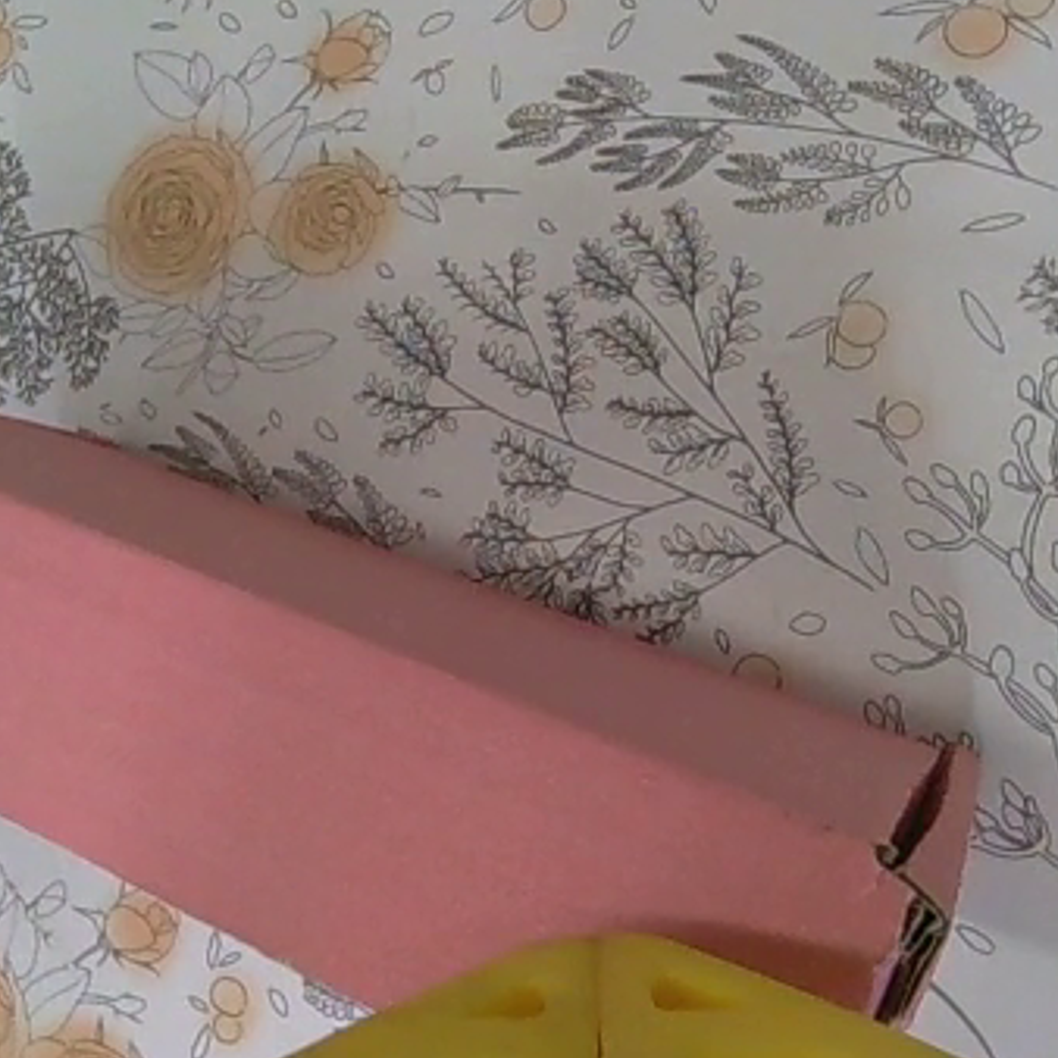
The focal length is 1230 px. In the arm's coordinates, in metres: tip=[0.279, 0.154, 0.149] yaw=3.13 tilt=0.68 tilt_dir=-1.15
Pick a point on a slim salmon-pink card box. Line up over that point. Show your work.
Slim salmon-pink card box: at (395, 774)
Where the gripper would land: (832, 847)
Gap right in the picture ≈ -0.017 m
Gap up in the picture ≈ 0.017 m
Picture right, in the arm's axes = (cos(yaw), sin(yaw)) = (cos(3.13), sin(3.13)) = (-1.000, 0.012)
Picture up, in the arm's axes = (-sin(yaw), cos(yaw)) = (-0.012, -1.000)
Move = gap right × picture right + gap up × picture up = -0.017 × (-1.000, 0.012) + 0.017 × (-0.012, -1.000) = (0.017, -0.017) m
Target = tip + move = (0.279, 0.154) + (0.017, -0.017) = (0.296, 0.137) m
Length of the move = √(0.017² + (-0.017)²) = 0.024 m
Lined up already (within 0.02 m)? 0.024 ≥ 0.02, so no
